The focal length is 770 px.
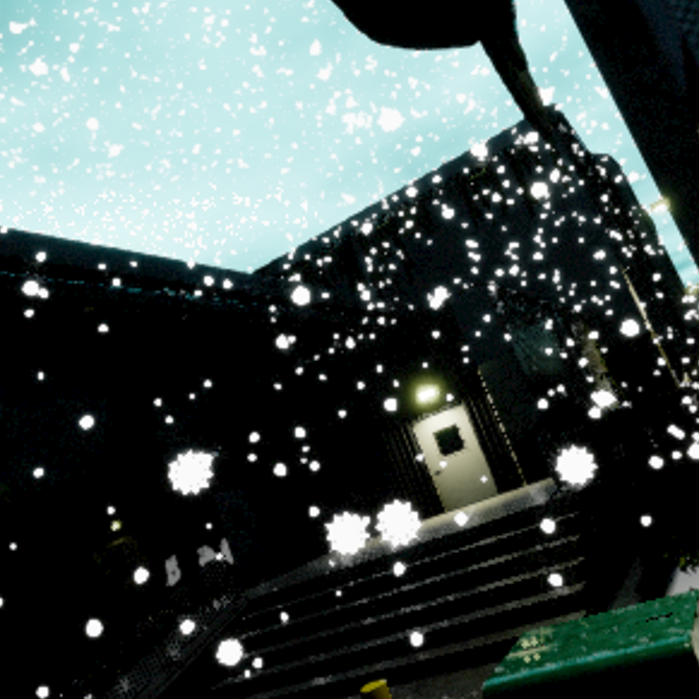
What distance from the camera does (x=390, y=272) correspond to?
126ft

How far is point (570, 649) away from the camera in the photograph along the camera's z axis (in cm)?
530

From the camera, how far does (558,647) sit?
5495 millimetres

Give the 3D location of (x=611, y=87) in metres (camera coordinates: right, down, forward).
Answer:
(0.35, -0.35, 1.05)

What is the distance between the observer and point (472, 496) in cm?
1980

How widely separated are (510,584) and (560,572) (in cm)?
75

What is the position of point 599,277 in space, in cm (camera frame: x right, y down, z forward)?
(1067, -313, 3377)

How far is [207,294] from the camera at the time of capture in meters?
23.5

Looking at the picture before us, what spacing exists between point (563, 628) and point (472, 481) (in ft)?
45.9

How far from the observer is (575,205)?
3421 cm

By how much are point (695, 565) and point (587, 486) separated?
80.4 inches

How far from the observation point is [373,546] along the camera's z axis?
56.4 feet

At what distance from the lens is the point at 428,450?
2033cm

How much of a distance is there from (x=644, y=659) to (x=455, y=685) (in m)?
5.55

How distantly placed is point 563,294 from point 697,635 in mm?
31064

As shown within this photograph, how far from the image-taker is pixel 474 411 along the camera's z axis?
778 inches

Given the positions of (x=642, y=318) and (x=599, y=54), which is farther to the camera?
(x=642, y=318)

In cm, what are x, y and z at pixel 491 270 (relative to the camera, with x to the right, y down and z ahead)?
(652, -372, 3630)

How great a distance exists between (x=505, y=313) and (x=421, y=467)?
4.80 m
